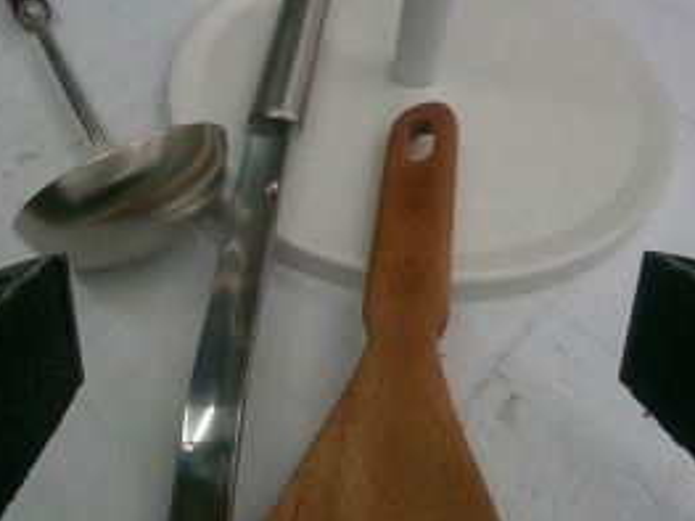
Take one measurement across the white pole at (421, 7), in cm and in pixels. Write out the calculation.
True size ≈ 1.9 cm
Endpoints: (402, 3), (451, 13)
Size in the image = √((451 - 402)² + (13 - 3)²) = 50 px
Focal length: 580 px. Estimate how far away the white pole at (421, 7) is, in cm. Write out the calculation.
Distance from the camera = focal length · true size / size in the image = 580 · 1.9 / 50 = 22.0 cm
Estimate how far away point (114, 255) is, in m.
0.166
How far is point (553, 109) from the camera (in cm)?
22.6
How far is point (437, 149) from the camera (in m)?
0.196
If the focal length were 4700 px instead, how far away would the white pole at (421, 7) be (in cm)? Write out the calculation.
Distance from the camera = focal length · true size / size in the image = 4700 · 1.9 / 50 = 178.6 cm
